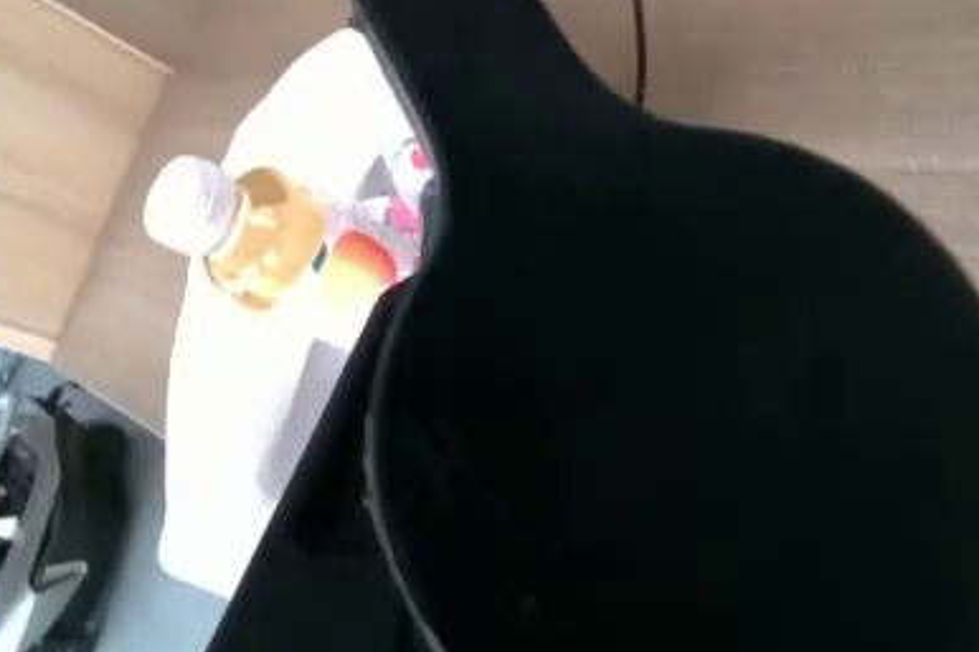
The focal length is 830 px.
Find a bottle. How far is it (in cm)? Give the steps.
Pixel: (244, 221)
Edge pixels: (163, 173), (308, 270)
Apparent size = √((308 - 163)² + (270 - 173)²) = 174 px
Real size ≈ 7.5 cm
Distance from the camera = focal length · real size / apparent size = 830 · 7.5 / 174 = 35.8 cm
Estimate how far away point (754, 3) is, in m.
0.440
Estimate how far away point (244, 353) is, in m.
0.555
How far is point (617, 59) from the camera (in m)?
0.482
